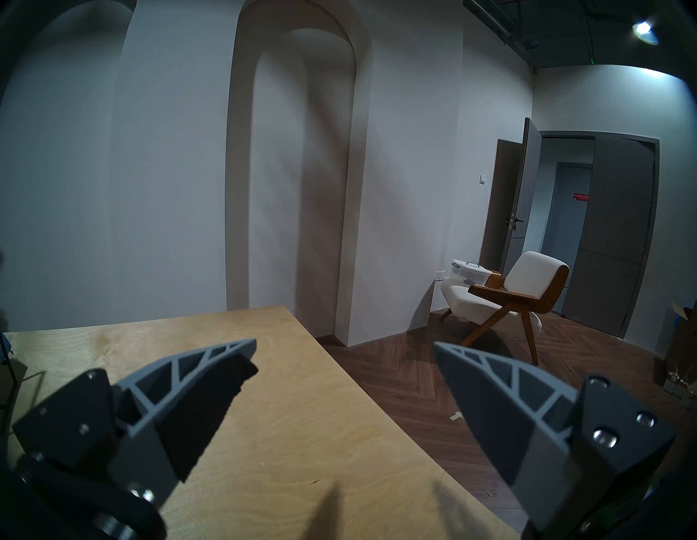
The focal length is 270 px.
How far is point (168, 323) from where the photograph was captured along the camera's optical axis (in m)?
0.458

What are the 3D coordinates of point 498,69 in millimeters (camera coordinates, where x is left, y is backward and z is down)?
(-1611, -2359, -2098)

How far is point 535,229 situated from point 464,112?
3.168 meters

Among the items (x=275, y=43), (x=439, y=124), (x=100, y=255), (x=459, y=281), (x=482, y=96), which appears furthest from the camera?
(x=482, y=96)

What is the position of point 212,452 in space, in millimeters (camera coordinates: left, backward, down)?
(132, -235, 182)

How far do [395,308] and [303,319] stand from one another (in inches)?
28.19

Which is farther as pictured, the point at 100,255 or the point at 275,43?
the point at 275,43

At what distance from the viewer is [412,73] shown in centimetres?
158.8

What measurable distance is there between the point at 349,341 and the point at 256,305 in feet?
2.289

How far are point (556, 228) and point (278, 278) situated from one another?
4.879 metres

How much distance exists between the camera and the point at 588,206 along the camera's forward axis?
244.4 cm

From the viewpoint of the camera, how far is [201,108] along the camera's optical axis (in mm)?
1047

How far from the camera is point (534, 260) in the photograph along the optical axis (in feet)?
6.083

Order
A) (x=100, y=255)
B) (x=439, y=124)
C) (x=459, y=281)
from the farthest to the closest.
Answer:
(x=459, y=281) > (x=439, y=124) > (x=100, y=255)

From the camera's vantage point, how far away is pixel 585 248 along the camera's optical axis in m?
2.512

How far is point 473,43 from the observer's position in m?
2.086

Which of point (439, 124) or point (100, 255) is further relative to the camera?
point (439, 124)

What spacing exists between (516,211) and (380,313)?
6.250ft

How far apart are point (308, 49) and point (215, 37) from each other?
0.599 metres

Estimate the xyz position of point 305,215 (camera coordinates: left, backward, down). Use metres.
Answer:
(0.248, -1.654, -0.337)

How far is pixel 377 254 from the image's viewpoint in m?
1.806

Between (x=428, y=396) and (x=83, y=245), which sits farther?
(x=428, y=396)

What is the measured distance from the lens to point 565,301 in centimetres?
272.0
